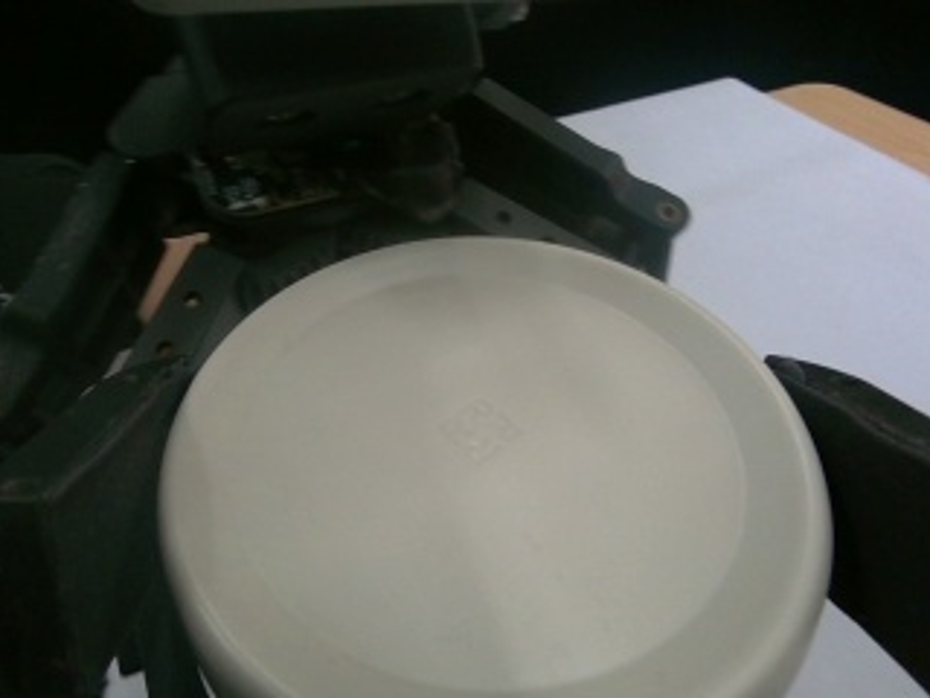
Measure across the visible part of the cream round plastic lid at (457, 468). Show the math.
Real size ~ 7.4 cm
Opposite edges: (164, 468), (818, 468)
Size in pixels = 818 - 164 = 654 px
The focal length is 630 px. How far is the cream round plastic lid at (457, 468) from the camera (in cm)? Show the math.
Distance = focal length * real size / size in pixels = 630 * 7.4 / 654 = 7.1 cm
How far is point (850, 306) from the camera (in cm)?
32.3
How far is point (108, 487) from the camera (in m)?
0.065
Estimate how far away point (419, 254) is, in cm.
9.4
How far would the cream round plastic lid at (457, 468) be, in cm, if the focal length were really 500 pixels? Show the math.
Distance = focal length * real size / size in pixels = 500 * 7.4 / 654 = 5.7 cm
